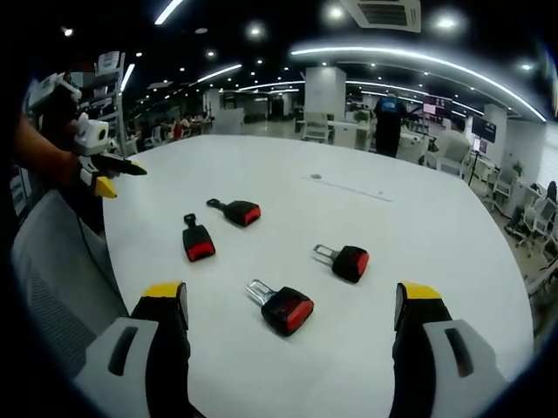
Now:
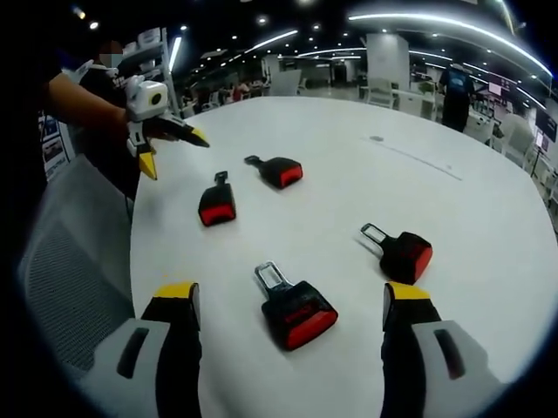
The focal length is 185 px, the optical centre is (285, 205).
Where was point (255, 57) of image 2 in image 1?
[197, 90]
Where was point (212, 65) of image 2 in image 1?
[156, 97]
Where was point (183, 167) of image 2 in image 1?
[147, 208]
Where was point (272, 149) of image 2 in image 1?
[226, 192]
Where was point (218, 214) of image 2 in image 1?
[201, 251]
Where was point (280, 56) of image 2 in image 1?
[221, 90]
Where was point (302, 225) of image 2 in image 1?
[268, 252]
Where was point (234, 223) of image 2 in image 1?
[214, 257]
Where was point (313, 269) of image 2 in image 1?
[286, 281]
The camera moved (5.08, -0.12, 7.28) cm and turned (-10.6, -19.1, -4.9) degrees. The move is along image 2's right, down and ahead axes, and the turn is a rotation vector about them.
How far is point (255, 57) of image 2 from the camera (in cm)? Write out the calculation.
Match in image 1: (197, 90)
Lens distortion: too large to triangulate
Depth by eye ~ 460.8 cm
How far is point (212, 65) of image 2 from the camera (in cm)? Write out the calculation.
Match in image 1: (156, 97)
Lens distortion: too large to triangulate
Depth by eye ~ 445.2 cm
